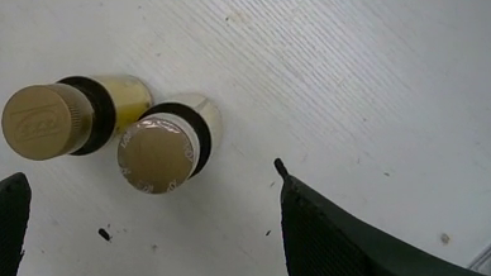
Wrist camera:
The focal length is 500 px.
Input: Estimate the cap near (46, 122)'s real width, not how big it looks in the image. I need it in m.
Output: roughly 0.034 m
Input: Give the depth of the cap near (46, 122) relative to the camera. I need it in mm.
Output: It's about 183 mm away.
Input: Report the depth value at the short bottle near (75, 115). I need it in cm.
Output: It's about 18.5 cm away.
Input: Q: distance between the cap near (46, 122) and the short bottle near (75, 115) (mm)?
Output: ~11 mm
